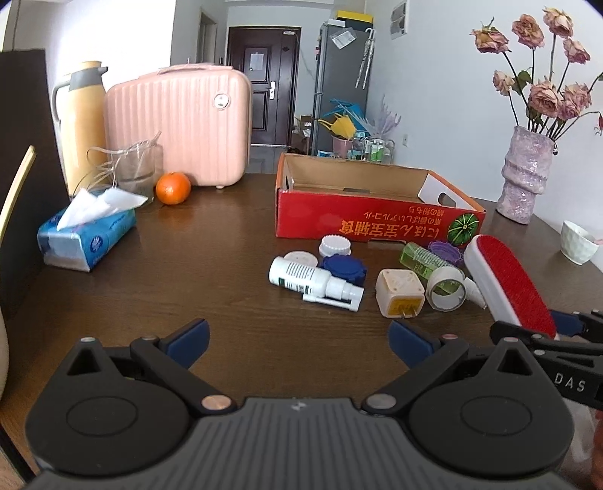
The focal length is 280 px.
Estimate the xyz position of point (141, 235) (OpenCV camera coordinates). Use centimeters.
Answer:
(-23.0, -2.3, 36.5)

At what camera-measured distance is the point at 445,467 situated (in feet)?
0.12

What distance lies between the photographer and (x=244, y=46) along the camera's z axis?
3.60m

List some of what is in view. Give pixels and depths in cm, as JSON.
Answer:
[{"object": "bench", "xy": [226, 264], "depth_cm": 32.7}]

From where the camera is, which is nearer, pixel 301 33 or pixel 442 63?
pixel 442 63

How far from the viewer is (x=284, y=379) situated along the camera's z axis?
0.662 ft

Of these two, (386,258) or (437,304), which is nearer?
(437,304)

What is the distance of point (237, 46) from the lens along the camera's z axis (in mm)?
3589

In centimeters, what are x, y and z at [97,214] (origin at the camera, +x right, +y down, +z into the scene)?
(-24.7, -4.5, 27.7)

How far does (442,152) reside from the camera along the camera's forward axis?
1321 millimetres

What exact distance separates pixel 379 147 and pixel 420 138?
1.108ft

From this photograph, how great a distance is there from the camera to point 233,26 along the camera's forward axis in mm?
3352

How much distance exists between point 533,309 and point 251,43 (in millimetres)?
4904

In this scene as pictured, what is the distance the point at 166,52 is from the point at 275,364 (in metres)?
2.84

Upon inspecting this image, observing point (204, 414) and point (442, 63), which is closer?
point (204, 414)

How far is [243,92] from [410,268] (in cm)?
40.1

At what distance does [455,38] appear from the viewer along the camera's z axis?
98.8 cm

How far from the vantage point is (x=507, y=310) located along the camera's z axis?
0.17 metres
